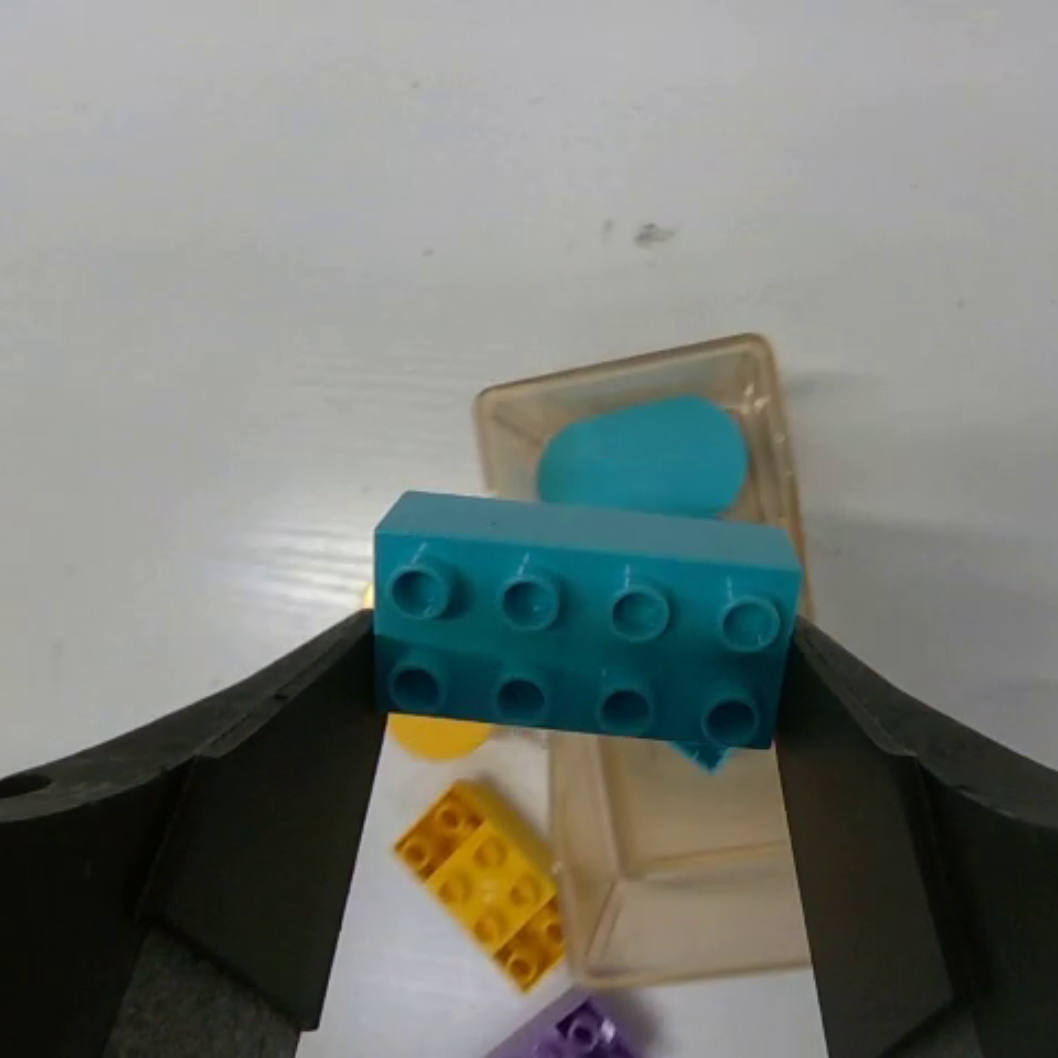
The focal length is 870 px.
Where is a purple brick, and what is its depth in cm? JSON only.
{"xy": [571, 1026], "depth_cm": 26.2}
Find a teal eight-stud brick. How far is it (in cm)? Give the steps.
Pixel: (532, 616)
Edges: (378, 598), (788, 640)
Span in pixels = sqrt((788 - 378)^2 + (640 - 598)^2) = 412 px
Actual span: about 6.1 cm
Distance from the camera = focal length * actual span / span in pixels = 870 * 6.1 / 412 = 12.9 cm
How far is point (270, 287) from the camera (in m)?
0.31
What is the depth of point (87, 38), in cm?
32.6
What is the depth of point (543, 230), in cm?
29.7
